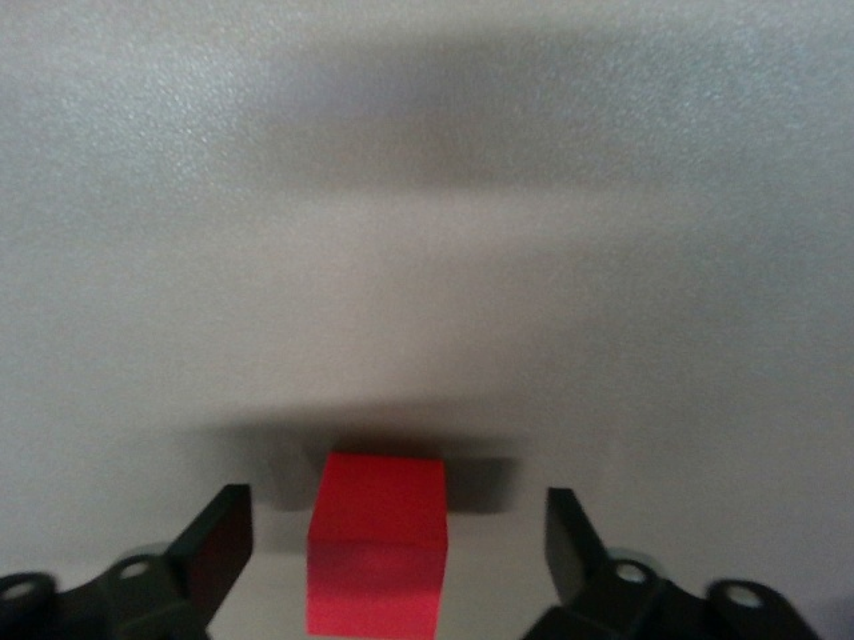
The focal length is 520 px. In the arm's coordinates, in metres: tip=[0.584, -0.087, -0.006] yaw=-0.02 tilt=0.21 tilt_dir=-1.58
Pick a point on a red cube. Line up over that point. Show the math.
Red cube: pixel (376, 560)
Spot straight below the gripper: (398, 521)
Error right in the image ≈ -0.003 m
Error up in the image ≈ 0.015 m (measured in the arm's xy plane; from this camera angle, the point appears below the landing spot)
Image right, in the arm's axes = (cos(yaw), sin(yaw)) = (cos(-0.02), sin(-0.02)) = (1.000, -0.020)
Image up, in the arm's axes = (-sin(yaw), cos(yaw)) = (0.020, 1.000)
Move = error right · image right + error up · image up = -0.003 · (1.000, -0.020) + 0.015 · (0.020, 1.000) = (-0.003, 0.015) m
Goal = tip + move = (0.584, -0.087) + (-0.003, 0.015) = (0.581, -0.072) m
Length of the move = √((-0.003)² + 0.015²) = 0.015 m
Lined up already (within 0.02 m)? 0.015 < 0.02, so yes
